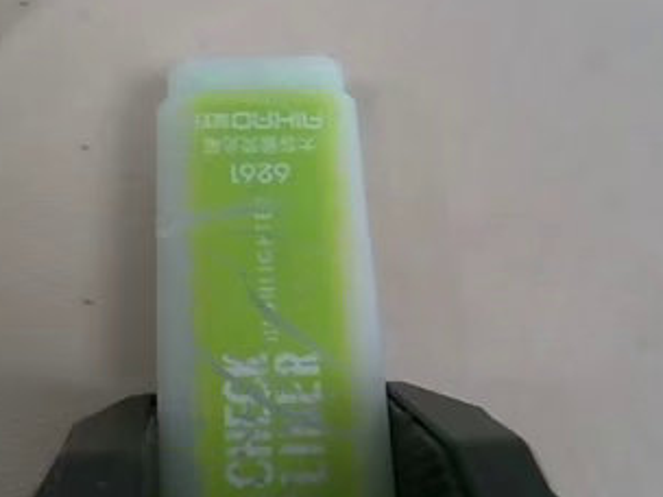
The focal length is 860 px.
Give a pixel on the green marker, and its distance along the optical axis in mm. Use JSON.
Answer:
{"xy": [267, 452], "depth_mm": 82}

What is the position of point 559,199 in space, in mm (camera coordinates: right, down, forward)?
(31, -6, 127)

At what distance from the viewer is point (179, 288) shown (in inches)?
3.62

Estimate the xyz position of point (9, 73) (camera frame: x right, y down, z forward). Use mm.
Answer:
(-47, -26, 123)

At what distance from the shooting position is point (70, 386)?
0.338 ft

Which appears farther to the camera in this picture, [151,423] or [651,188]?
[651,188]

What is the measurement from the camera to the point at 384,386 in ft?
0.297

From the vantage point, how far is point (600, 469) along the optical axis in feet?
0.355

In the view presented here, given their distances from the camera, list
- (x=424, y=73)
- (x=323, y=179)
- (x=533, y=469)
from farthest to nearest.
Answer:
(x=424, y=73) > (x=323, y=179) > (x=533, y=469)

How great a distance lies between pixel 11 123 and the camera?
0.119m

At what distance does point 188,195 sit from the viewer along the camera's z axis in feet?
0.321

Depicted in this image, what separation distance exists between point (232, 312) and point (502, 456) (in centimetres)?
3.2

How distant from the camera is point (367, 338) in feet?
0.302

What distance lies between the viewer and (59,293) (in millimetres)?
109

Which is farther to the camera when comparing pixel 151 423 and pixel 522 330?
pixel 522 330

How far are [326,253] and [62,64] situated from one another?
56 millimetres

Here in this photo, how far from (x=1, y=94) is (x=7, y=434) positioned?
51 mm
